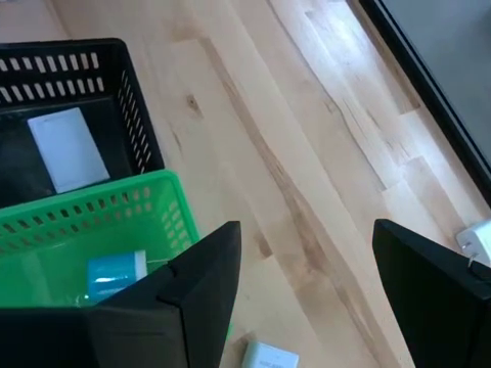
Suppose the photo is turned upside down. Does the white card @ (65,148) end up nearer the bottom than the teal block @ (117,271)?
yes
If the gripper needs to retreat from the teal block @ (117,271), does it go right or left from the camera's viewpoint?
right
